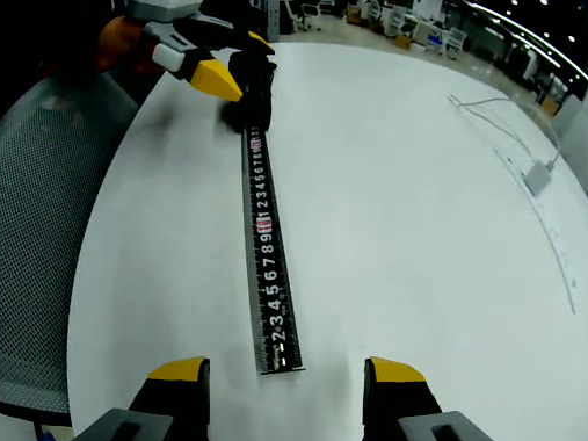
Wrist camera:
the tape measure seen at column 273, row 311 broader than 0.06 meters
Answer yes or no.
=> No.
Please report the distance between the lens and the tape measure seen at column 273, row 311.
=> Roughly 13.8 centimeters from the viewpoint.
